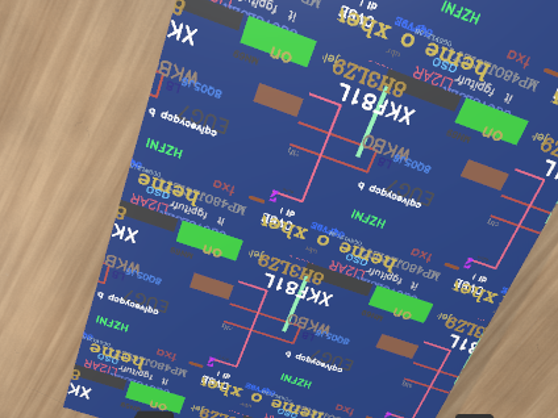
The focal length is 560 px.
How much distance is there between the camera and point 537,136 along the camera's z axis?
201 millimetres

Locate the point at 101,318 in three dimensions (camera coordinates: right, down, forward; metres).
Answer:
(-0.075, 0.046, 0.242)

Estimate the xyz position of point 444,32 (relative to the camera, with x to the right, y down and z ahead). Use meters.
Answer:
(0.057, -0.062, 0.188)

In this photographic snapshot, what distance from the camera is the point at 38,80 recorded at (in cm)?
21.9

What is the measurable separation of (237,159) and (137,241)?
5.4 cm

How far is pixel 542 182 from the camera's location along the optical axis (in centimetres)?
20.8

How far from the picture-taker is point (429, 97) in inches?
7.78

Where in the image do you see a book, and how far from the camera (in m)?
[333, 184], 0.213 m

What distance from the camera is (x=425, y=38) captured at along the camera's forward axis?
190 millimetres

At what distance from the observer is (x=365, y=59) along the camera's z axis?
0.194m

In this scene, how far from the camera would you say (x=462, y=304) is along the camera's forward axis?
23.0cm

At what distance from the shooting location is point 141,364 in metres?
0.251
